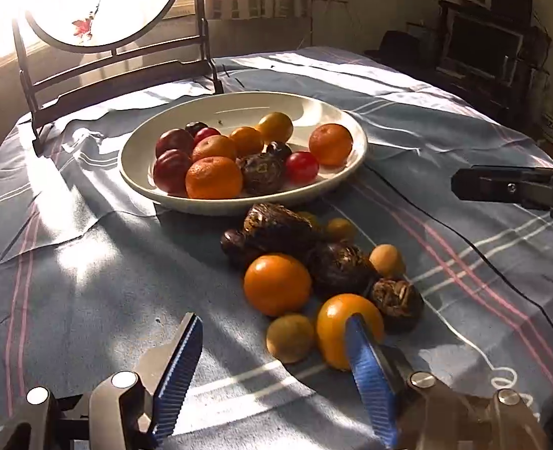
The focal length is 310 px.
the blue striped tablecloth at 76,266 z-depth: 8.3in
the surface at 326,185 or the surface at 451,68 nearer camera: the surface at 326,185
measured depth of the surface at 173,78: 20.7in
range to the white oval plate at 347,173: 9.6in
